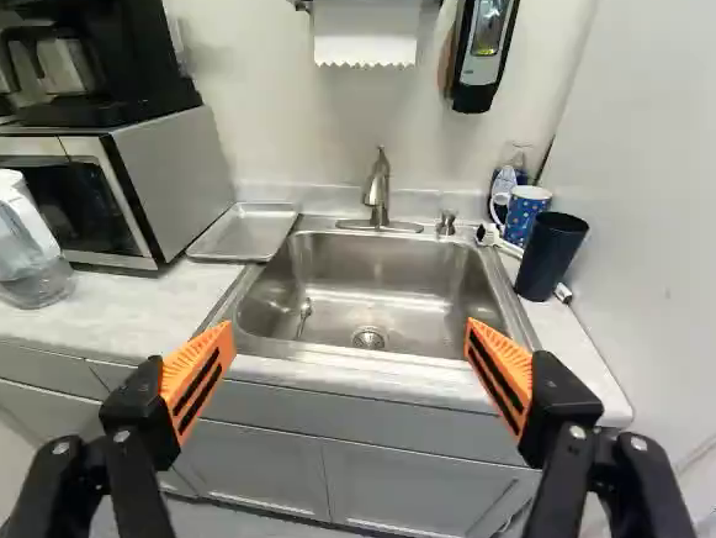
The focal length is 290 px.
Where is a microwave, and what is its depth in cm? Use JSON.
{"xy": [126, 195], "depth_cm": 56.9}
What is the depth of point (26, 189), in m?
0.517
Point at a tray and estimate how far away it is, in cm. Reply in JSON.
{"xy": [252, 230], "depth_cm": 86.4}
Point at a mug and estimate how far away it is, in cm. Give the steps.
Pixel: (528, 201)
Edges: (503, 229), (530, 186)
Apparent size = √((530 − 503)² + (229 − 186)²) = 51 px
Real size ≈ 12.3 cm
Depth = focal length × real size / apparent size = 290 × 12.3 / 51 = 69.9 cm
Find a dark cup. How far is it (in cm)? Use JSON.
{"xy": [558, 235], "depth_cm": 51.1}
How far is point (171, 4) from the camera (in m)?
0.707
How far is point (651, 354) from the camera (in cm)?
39.7
